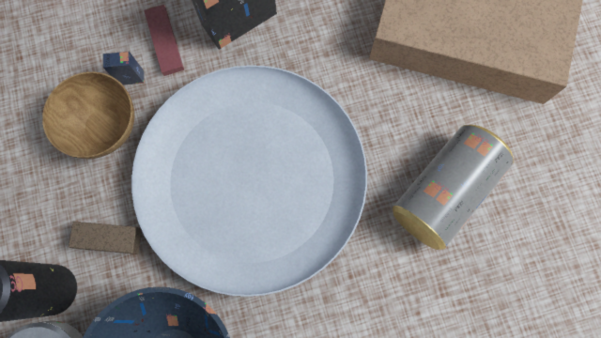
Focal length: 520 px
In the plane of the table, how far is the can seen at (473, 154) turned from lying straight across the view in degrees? 49 deg
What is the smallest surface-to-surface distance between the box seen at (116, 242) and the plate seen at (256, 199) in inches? 0.3 inches
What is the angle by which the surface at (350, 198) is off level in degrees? 32 deg
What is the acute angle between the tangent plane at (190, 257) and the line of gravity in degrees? 63 deg
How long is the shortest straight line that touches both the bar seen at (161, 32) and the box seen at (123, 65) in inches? 0.8 inches
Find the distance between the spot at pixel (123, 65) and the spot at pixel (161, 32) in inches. 3.0 inches
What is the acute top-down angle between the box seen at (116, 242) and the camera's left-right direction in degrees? 5 deg
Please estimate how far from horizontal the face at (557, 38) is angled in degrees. 0 deg
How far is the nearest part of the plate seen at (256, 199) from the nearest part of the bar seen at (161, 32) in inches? 1.4 inches
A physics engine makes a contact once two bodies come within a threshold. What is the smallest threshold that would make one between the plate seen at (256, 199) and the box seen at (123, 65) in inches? 1.9 inches
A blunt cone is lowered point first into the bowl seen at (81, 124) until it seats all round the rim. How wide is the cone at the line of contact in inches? 3.6 inches
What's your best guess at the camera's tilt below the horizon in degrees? 77 deg
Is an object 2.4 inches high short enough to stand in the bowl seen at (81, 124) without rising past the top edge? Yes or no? no
